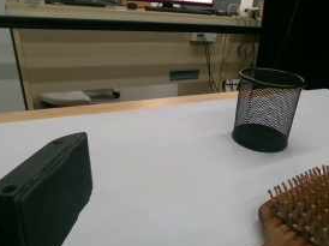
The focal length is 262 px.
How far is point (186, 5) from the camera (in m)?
1.811
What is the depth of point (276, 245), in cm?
19.8
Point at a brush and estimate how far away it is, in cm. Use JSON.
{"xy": [313, 223], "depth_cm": 20.8}
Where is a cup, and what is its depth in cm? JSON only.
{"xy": [267, 109], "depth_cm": 33.9}
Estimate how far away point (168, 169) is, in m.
0.307
